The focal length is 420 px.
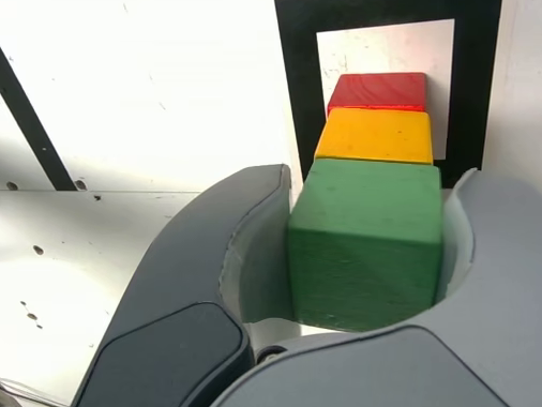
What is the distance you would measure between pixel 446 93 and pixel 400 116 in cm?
5.9

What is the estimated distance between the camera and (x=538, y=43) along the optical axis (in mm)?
174

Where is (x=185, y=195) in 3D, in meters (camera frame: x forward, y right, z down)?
(0.281, -0.056, -0.005)

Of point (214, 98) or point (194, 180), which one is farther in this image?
point (194, 180)

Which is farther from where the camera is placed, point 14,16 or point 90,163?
point 90,163

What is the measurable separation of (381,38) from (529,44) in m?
0.06

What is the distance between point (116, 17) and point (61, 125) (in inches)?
3.55

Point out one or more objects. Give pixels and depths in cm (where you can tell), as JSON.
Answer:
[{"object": "red cube", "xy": [379, 92], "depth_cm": 17.8}, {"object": "green cube", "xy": [366, 244]}, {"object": "yellow cube", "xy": [375, 134], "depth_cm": 14.4}, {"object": "narrow black strip", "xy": [2, 90], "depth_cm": 27.1}]

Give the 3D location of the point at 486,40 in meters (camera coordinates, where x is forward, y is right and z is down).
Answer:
(0.179, 0.095, -0.072)

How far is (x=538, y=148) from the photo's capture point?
200 millimetres

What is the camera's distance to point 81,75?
0.25m

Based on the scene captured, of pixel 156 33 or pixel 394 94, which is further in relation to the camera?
pixel 156 33

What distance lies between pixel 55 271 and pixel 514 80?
14.87 inches

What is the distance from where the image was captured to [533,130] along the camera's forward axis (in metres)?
0.20

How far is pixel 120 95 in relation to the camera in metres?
0.25

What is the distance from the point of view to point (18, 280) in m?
0.40

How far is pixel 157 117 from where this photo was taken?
0.822 ft

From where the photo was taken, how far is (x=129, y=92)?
246mm
